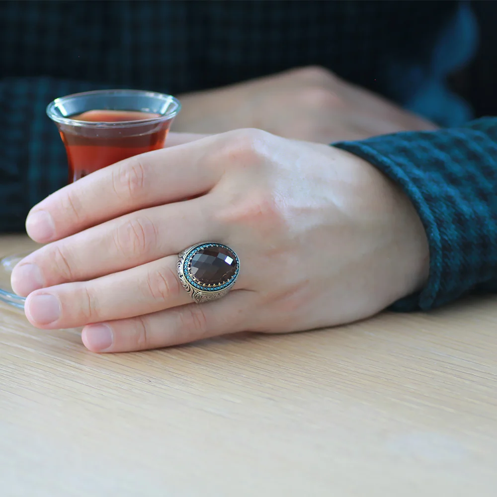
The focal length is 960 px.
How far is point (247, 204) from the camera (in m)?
0.408
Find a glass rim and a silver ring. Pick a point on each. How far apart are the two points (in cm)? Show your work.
Glass rim: at (117, 123), depth ≈ 40.5 cm
Silver ring: at (207, 271), depth ≈ 39.7 cm
Gap across the image ≈ 7.3 cm
Depth gap = 40.5 − 39.7 = 0.8 cm
Distance = √(gap across the image² + depth gap²) = √(7.3² + 0.8²) = 7.3 cm
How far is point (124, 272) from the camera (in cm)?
40.5
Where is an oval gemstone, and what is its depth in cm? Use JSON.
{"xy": [213, 265], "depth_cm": 39.7}
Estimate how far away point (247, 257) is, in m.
0.408
